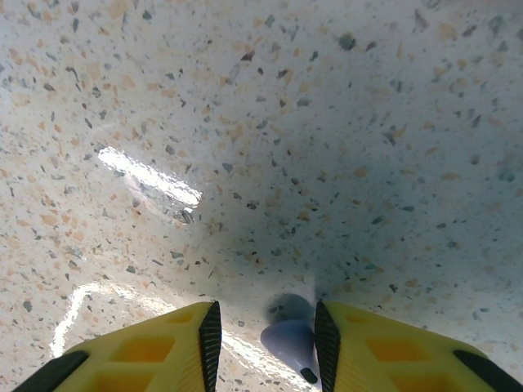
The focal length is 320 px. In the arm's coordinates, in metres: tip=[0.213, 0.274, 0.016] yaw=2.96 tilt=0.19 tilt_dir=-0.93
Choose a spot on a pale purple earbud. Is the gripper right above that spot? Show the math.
Pale purple earbud: at (290, 338)
Where the gripper would land: (270, 302)
Gap right in the picture ~ 0.007 m
Gap up in the picture ~ -0.005 m
Picture right, in the arm's axes = (cos(yaw), sin(yaw)) = (cos(2.96), sin(2.96)) = (-0.984, 0.181)
Picture up, in the arm's axes = (-sin(yaw), cos(yaw)) = (-0.181, -0.984)
Move = gap right * picture right + gap up * picture up = 0.007 * (-0.984, 0.181) + (-0.005) * (-0.181, -0.984) = (-0.006, 0.006) m
Target = tip + move = (0.213, 0.274) + (-0.006, 0.006) = (0.207, 0.280) m
Distance to move = sqrt((-0.006)**2 + 0.006**2) = 0.008 m
Lined up (within 0.02 m)? 0.008 < 0.02, so yes
